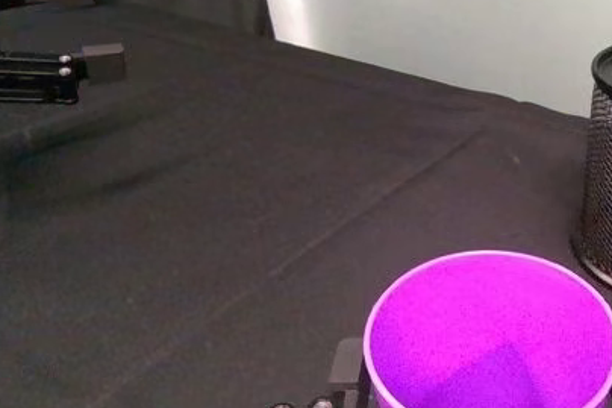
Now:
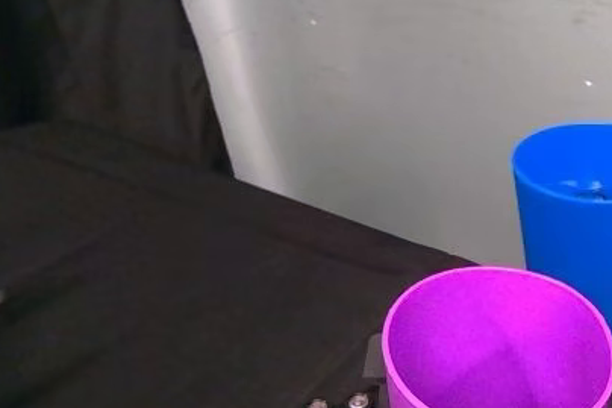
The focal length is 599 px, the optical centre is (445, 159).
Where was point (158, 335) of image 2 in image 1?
[242, 148]
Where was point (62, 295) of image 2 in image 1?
[148, 119]
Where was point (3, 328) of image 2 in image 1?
[97, 139]
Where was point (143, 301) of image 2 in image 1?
[225, 125]
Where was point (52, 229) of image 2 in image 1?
[131, 76]
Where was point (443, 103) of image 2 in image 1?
[498, 5]
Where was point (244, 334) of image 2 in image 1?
[325, 149]
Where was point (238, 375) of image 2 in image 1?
[323, 175]
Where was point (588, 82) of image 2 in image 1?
out of view
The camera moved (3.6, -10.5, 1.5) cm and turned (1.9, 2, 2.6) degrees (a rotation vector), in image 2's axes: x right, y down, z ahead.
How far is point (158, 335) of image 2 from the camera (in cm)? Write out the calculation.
In image 1: (242, 148)
Lens distortion: small
Corrected for the turn = (242, 148) rotated by (-1.9, -2, -2.6) degrees = (219, 178)
Parallax in y = 178 − 335 = -157 px
Pixels from centre = 178 − 159 = 19 px
Depth = (focal length × move down − pixels from centre × move ahead) ÷ parallax = (599 × (-10.5) − 19 × 1.5) ÷ (-157) = (-6289.5 − 28.5) ÷ (-157) = -6318 ÷ (-157) = 40.2 cm
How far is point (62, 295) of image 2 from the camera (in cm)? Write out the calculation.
In image 1: (148, 119)
Lens distortion: small
Corrected for the turn = (148, 119) rotated by (-1.9, -2, -2.6) degrees = (121, 153)
Parallax in y = 153 − 295 = -142 px
Pixels from centre = 153 − 159 = -6 px
Depth = (focal length × move down − pixels from centre × move ahead) ÷ parallax = (599 × (-10.5) − (-6) × 1.5) ÷ (-142) = (-6289.5 − (-9)) ÷ (-142) = -6280.5 ÷ (-142) = 44.2 cm
